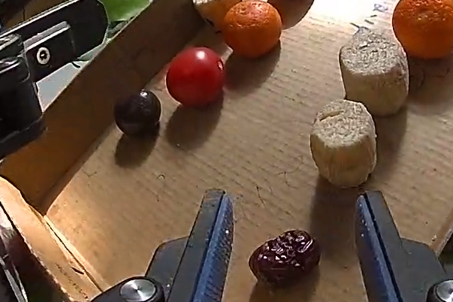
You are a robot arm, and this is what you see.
An arrow drawn on the photo from the tomato at (194, 74) to the dark date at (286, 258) points which way horizontally, left or right?
[A] left [B] right
[B]
If a detector's box slid from the dark date onto the tomato at (194, 74) by mistake, did it slide left or right?
[A] left [B] right
[A]
In a horizontally flipped print of this photo, which half, right or left, should you tell a friend to check for the part of the shallow cardboard tray at (110, 196)?
[A] left [B] right
[B]
